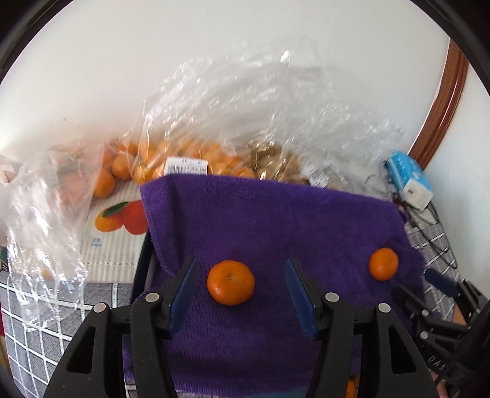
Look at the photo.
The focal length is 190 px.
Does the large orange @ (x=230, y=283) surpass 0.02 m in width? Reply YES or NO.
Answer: YES
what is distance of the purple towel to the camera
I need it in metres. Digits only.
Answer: 0.133
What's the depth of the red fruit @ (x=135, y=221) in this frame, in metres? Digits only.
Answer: 0.201
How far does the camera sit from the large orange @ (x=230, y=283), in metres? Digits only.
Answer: 0.142
